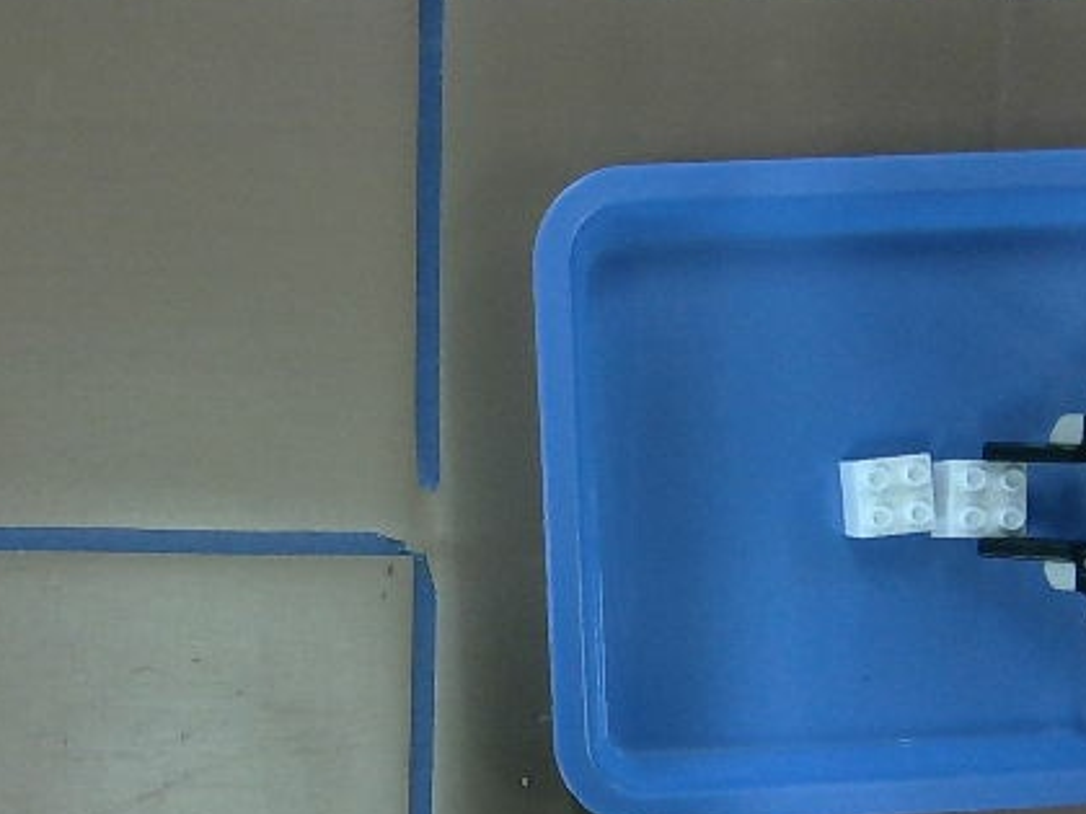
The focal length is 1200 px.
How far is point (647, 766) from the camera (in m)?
0.51
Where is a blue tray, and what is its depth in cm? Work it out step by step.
Pixel: (758, 321)
Endpoints: (915, 159), (937, 810)
Apparent size = √((937 − 915)² + (810 − 159)²) = 651 px
Real size ≈ 26.3 cm
Distance from the camera = focal length × real size / apparent size = 1200 × 26.3 / 651 = 48.5 cm
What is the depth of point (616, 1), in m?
0.50
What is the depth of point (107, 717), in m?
0.51
